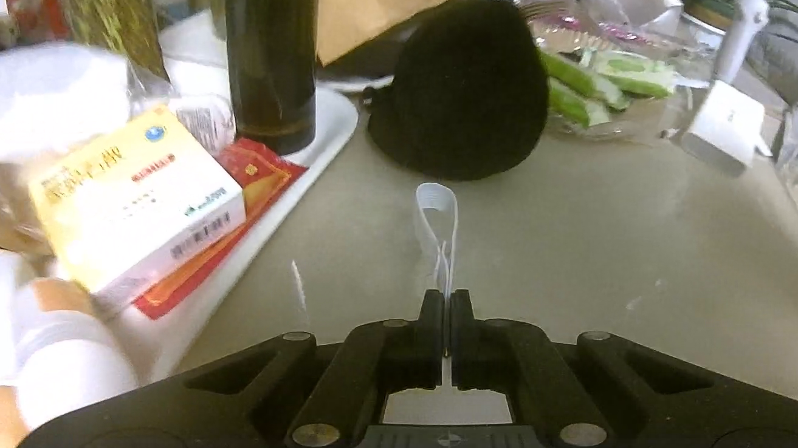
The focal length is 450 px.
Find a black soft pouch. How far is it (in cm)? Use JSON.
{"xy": [465, 96], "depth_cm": 28.2}
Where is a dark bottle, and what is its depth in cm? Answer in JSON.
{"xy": [272, 5], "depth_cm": 24.0}
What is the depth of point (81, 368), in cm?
11.0
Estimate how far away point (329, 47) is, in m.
0.322
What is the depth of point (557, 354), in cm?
9.0
